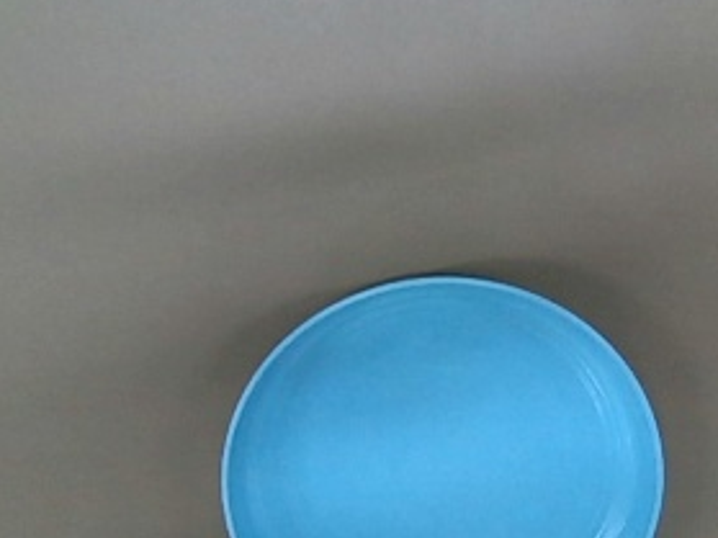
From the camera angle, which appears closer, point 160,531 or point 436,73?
point 436,73

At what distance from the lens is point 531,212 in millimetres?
444

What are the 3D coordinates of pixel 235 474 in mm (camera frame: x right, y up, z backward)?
(-56, -94, -464)

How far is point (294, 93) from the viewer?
43.6cm

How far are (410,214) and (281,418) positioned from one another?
4.38 inches

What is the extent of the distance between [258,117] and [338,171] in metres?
0.042

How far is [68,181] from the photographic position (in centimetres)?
45.1

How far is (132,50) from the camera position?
0.435 metres

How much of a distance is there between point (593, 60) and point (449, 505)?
0.217 m

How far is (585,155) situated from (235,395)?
19.5 centimetres

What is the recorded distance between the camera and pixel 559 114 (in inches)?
17.04

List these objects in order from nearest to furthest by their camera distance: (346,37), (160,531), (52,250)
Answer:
1. (346,37)
2. (52,250)
3. (160,531)

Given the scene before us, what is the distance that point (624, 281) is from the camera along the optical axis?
450 millimetres

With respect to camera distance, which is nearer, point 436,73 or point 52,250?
point 436,73

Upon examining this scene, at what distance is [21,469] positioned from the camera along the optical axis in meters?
0.489

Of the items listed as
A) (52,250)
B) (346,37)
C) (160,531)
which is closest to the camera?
(346,37)

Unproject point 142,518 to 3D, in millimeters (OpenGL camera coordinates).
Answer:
(-103, -120, -492)

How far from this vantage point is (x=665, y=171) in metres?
0.437

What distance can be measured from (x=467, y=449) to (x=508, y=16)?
0.199 m

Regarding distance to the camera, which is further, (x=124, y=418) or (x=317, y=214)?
(x=124, y=418)

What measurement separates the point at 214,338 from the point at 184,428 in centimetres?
4.7

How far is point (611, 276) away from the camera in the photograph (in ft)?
1.477

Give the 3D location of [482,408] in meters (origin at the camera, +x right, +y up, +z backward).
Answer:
(0.058, -0.064, -0.463)
